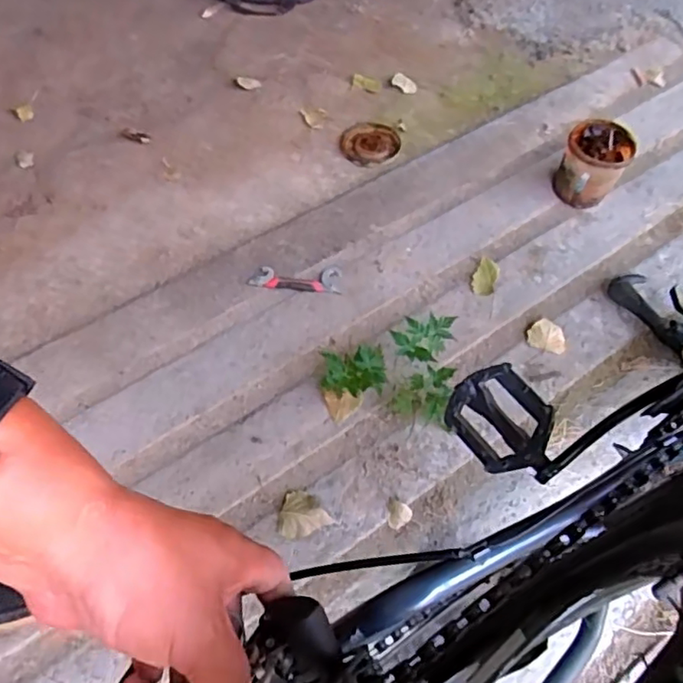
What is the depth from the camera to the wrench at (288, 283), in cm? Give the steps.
Opposite edges: (247, 282), (338, 288)
Real span across the line of sight ≈ 16.9 cm
Span in pixels = √((338 - 247)² + (288 - 282)²) = 91 px
Focal length ≈ 590 px
Distance = focal length × real span / span in pixels = 590 × 16.9 / 91 = 109.6 cm
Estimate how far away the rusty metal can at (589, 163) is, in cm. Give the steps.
Opposite edges: (618, 123), (562, 201)
Real span across the line of sight ≈ 19.1 cm
Span in pixels = √((618 - 562)² + (201 - 123)²) = 96 px
Distance = focal length × real span / span in pixels = 590 × 19.1 / 96 = 117.4 cm
